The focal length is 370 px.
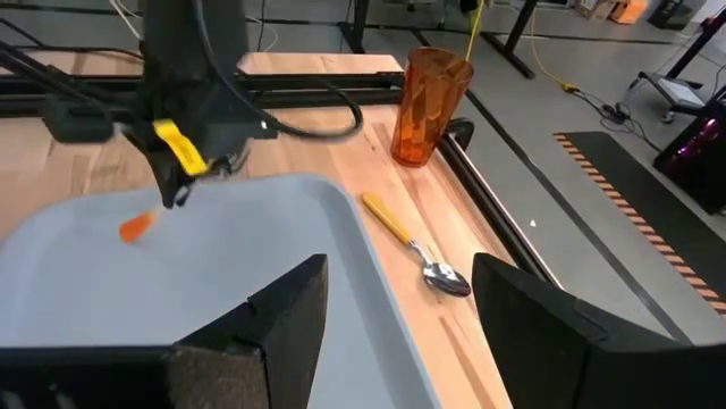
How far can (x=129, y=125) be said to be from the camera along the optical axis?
291 mm

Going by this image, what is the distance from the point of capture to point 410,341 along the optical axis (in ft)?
1.180

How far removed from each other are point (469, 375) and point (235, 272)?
26.7 cm

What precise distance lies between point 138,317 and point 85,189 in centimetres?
19.0

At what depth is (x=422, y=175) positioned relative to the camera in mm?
566

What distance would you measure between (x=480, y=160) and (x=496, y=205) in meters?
1.663

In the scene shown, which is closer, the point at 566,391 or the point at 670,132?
the point at 566,391

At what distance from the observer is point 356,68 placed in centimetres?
74.7

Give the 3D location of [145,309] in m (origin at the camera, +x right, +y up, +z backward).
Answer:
(-0.215, -0.101, -0.349)

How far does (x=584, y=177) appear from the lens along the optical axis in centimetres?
221.3

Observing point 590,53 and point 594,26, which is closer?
point 590,53

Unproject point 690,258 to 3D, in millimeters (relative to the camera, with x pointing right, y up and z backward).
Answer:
(1673, -284, -1906)

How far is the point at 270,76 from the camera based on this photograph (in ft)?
2.101

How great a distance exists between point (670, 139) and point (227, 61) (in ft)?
11.493

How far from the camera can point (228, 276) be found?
0.391 meters

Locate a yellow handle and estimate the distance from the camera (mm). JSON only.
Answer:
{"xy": [389, 218], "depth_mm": 486}

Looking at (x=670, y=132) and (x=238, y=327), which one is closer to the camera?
(x=238, y=327)

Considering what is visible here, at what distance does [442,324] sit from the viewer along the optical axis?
40.6 centimetres
